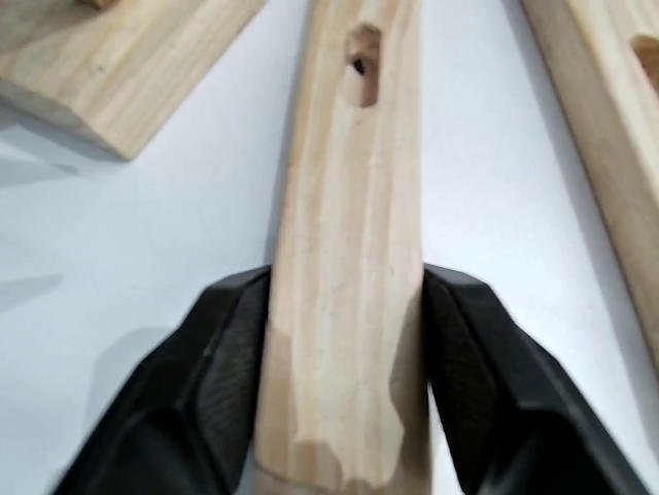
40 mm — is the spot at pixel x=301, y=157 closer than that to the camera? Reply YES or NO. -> NO
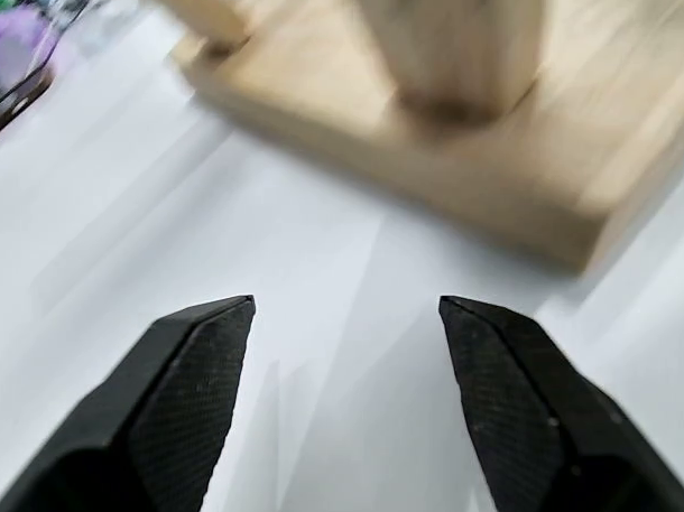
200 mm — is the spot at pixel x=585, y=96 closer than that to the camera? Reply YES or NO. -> YES
